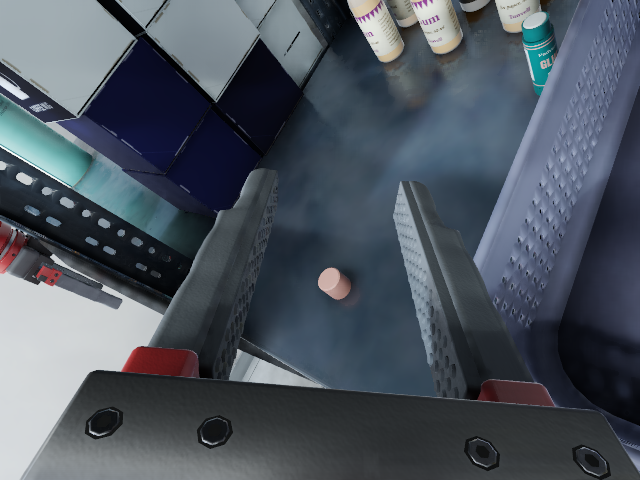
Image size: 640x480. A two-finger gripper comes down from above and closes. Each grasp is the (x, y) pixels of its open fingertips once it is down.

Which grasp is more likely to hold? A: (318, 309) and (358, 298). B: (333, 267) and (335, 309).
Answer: B

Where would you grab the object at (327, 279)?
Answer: [[322, 306], [353, 266]]

